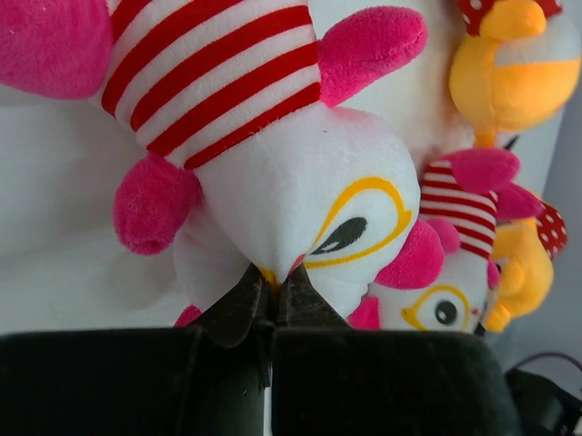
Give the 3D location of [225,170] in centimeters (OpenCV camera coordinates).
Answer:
(-2.2, -1.7, 11.5)

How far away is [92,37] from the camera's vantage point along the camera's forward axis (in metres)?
0.10

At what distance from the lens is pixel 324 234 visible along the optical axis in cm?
12.3

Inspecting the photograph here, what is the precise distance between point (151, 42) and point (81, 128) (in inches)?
2.71

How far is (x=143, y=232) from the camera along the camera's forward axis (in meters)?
0.12

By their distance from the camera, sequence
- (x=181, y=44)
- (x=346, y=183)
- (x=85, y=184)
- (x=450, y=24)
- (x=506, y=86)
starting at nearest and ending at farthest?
(x=181, y=44), (x=346, y=183), (x=85, y=184), (x=506, y=86), (x=450, y=24)

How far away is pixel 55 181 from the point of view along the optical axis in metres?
0.15

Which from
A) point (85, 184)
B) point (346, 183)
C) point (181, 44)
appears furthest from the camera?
point (85, 184)

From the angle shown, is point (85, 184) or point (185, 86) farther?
point (85, 184)

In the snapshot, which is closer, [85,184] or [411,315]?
[85,184]

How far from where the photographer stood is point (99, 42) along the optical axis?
0.10 metres

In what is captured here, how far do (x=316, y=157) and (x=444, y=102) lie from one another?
0.839ft

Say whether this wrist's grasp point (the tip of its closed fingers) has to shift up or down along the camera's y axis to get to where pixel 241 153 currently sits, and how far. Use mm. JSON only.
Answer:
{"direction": "up", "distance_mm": 38}

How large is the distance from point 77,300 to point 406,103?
0.26 metres

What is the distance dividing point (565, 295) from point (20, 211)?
0.79 m

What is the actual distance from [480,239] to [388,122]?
12.6cm

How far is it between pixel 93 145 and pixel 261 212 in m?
0.09

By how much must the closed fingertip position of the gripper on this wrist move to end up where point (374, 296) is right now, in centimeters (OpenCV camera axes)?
(7.3, 4.5, 14.6)

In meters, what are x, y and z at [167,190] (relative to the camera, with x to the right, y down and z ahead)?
(-0.042, -0.011, 0.118)

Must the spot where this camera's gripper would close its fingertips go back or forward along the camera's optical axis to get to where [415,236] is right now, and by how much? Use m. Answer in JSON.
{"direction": "forward", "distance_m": 0.022}

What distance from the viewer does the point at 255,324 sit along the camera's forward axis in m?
0.08

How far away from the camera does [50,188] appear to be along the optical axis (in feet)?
0.49

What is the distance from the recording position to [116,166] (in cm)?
16.3

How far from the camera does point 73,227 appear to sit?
0.519ft

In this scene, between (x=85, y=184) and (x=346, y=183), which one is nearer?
(x=346, y=183)

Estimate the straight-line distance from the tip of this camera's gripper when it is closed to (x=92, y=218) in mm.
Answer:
90

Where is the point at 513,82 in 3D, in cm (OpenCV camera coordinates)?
(16.0, -10.2, 25.6)
